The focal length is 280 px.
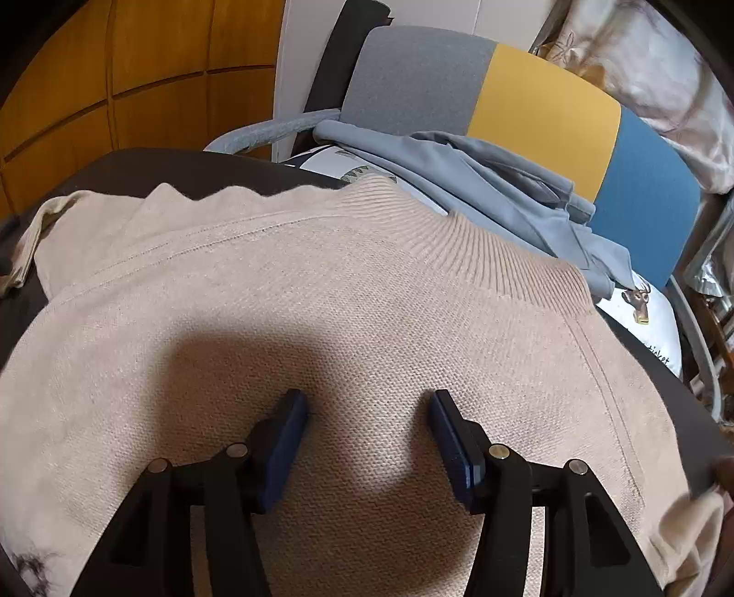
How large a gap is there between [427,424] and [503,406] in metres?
0.043

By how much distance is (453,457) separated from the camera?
0.080m

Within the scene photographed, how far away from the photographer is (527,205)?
0.489 meters

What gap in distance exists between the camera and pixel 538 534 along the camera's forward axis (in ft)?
0.256

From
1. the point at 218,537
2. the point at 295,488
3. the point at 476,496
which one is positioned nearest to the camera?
the point at 218,537

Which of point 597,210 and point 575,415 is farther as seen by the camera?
point 597,210

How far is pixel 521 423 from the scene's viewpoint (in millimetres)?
116

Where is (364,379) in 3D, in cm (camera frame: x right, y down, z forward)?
(-0.1, 2.5, 12.0)

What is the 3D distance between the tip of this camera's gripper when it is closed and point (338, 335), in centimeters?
3.3

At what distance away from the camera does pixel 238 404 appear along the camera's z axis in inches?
4.04

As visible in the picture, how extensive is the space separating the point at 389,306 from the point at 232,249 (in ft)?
0.339

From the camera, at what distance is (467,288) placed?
171 mm

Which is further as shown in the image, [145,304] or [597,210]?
[597,210]

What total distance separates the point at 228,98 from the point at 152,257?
1.127m

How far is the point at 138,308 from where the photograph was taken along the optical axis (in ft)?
0.398

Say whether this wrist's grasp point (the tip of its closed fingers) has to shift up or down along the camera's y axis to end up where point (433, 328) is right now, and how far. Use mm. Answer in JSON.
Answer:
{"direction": "up", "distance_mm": 33}

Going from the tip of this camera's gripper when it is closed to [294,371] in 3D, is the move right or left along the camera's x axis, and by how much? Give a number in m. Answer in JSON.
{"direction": "left", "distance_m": 0.032}

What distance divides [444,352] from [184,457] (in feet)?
0.416

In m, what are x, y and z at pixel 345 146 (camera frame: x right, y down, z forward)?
(-0.049, -0.403, 0.561)

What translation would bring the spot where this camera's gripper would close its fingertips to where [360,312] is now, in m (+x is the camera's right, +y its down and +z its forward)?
(-0.004, -0.041, 0.015)

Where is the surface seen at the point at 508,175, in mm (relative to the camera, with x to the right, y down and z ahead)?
(312, -322, 504)

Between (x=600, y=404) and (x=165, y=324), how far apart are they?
10.16 inches

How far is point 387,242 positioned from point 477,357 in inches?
3.83

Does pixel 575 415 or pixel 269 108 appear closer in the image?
pixel 575 415

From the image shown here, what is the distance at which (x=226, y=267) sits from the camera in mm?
149

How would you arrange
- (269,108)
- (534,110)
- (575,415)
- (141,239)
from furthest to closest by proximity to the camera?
(269,108), (534,110), (141,239), (575,415)

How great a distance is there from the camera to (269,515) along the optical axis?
78 mm
